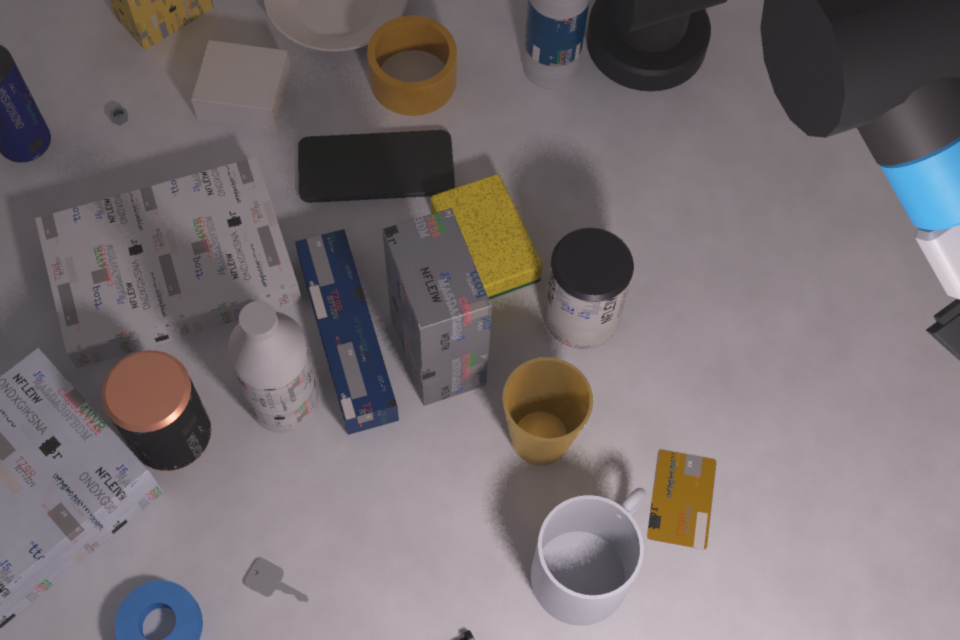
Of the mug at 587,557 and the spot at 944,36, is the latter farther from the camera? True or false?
false
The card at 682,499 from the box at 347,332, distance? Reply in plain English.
The box at 347,332 lies at a distance from the card at 682,499 of about 13.4 inches.
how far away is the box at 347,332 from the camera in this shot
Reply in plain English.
From the viewpoint of this photo, the box at 347,332 is 46.0 inches away.
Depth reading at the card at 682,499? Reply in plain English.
The image puts the card at 682,499 at a depth of 45.1 inches.
